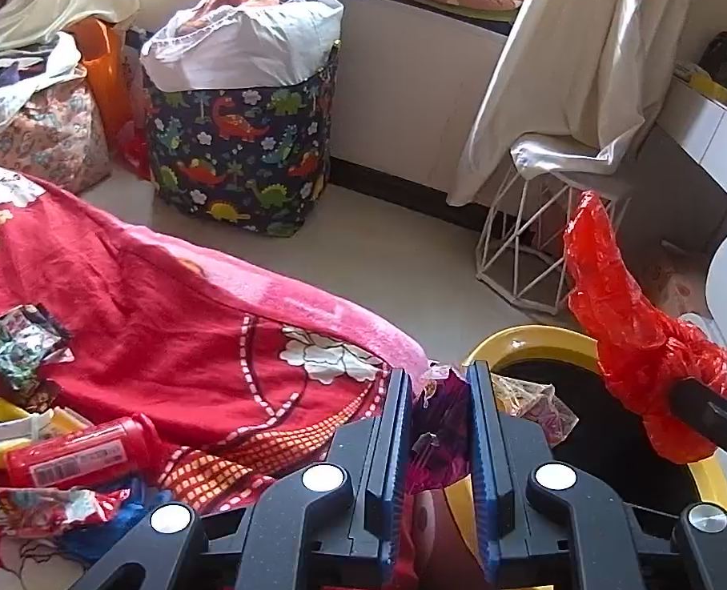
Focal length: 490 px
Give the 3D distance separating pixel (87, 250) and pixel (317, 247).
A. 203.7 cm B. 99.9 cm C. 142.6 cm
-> B
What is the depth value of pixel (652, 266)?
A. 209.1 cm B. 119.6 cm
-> B
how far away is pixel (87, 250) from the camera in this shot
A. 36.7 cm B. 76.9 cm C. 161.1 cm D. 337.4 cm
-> A
